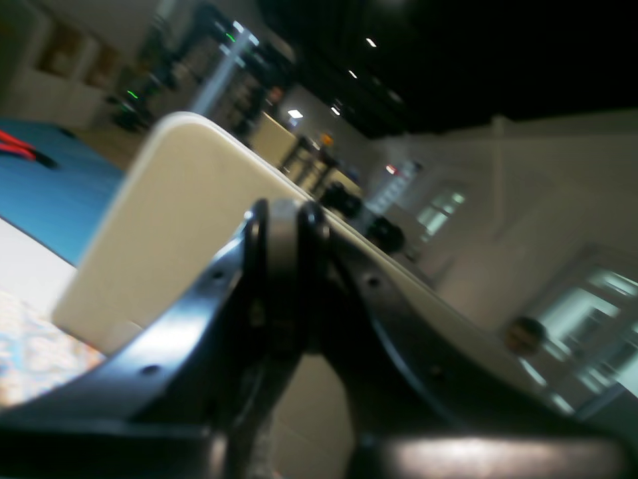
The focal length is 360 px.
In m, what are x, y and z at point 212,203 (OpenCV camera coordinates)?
(-0.157, -0.053, 0.523)

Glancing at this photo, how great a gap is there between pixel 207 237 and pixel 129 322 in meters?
0.21

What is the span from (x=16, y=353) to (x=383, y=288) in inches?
25.29

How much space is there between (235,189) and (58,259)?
0.46 meters

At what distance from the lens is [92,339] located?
0.59 meters

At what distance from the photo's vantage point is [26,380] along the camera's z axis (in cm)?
48.0

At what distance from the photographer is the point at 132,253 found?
546 mm

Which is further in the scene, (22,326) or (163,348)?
(22,326)

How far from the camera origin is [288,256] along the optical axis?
89mm

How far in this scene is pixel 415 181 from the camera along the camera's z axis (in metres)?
5.17

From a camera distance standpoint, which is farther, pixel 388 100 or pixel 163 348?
pixel 388 100

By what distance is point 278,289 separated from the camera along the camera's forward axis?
90mm

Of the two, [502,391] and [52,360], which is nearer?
[502,391]

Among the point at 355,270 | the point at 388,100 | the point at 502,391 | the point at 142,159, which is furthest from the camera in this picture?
the point at 388,100

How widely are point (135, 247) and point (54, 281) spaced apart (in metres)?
0.25

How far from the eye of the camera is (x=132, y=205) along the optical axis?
519 millimetres

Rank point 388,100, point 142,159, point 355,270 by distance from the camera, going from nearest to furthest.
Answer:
point 355,270 < point 142,159 < point 388,100

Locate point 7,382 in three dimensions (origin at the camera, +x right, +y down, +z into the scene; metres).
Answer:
(-0.423, 0.195, 0.460)

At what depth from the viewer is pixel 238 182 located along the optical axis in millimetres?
519

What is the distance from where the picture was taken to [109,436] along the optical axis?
3.9 centimetres

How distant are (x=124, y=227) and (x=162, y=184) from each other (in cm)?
9.5

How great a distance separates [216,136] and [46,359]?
42.6 centimetres

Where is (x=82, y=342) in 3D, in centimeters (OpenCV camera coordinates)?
(-40.4, 17.5, 59.0)
